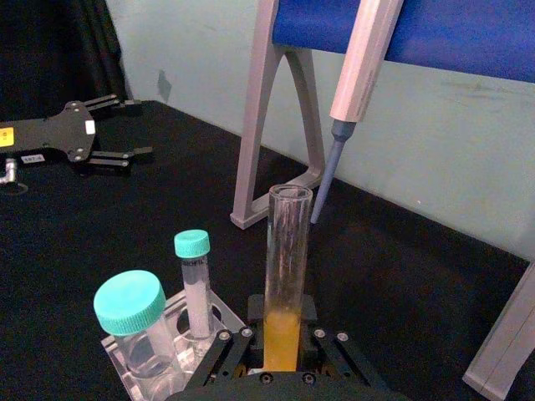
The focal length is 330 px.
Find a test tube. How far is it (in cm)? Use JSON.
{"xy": [288, 220], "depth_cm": 12.1}
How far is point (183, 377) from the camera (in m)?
0.208
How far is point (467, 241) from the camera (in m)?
0.368
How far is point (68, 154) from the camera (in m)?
0.310
